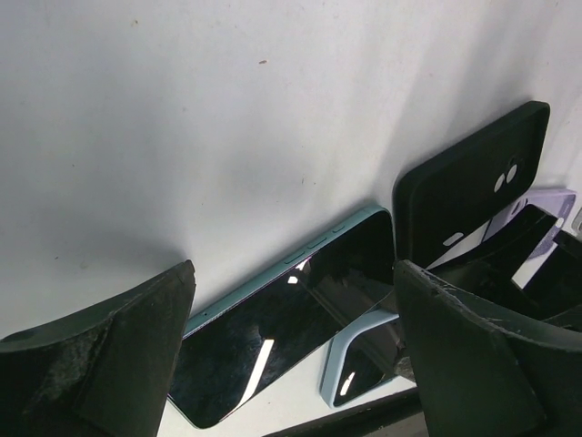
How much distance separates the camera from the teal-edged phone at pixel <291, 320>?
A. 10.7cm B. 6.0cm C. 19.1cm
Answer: C. 19.1cm
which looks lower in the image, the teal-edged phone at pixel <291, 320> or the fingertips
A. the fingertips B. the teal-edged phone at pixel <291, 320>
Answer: B. the teal-edged phone at pixel <291, 320>
